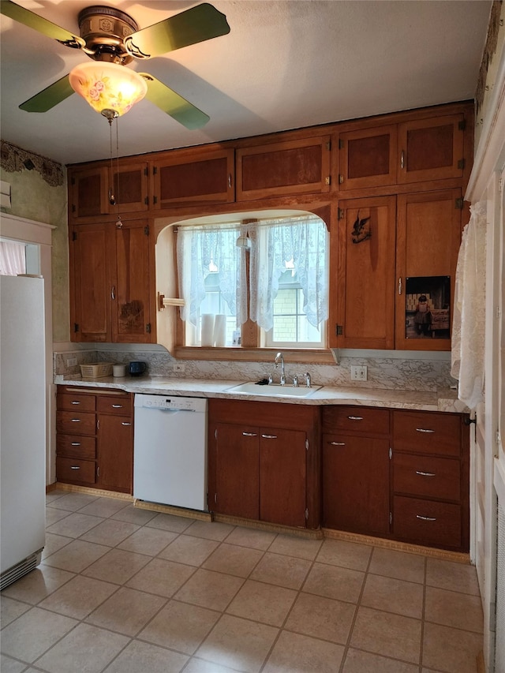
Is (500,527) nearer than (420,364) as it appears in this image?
Yes

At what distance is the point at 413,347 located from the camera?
285cm

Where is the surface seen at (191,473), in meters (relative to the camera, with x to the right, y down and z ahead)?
(-0.43, 0.97, 3.10)

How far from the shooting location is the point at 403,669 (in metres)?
1.77

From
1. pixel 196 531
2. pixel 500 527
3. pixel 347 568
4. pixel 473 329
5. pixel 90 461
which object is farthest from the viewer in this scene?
pixel 90 461

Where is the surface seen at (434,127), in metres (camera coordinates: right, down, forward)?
(1.14, -1.31, 2.75)

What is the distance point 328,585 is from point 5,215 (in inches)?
130

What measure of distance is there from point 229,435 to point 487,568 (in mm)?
1709

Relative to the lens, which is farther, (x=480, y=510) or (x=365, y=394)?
(x=365, y=394)

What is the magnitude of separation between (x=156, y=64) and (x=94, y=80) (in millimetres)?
669

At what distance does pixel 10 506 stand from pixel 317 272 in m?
2.45

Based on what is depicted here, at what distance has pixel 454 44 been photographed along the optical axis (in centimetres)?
212

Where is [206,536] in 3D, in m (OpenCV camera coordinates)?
(-0.30, 1.32, 2.88)

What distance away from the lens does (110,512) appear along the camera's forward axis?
3.25m

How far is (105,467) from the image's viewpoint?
3.52 meters

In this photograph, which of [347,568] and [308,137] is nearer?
[347,568]

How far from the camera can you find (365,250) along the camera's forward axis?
2.94 metres

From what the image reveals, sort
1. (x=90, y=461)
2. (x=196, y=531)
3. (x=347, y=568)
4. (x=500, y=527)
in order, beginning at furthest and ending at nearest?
(x=90, y=461) → (x=196, y=531) → (x=347, y=568) → (x=500, y=527)

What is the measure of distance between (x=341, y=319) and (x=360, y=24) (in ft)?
5.45

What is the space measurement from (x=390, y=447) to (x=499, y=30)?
6.98ft

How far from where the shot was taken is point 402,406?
2.65 meters

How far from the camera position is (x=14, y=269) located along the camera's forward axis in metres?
3.66

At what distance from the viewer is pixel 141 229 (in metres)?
3.60
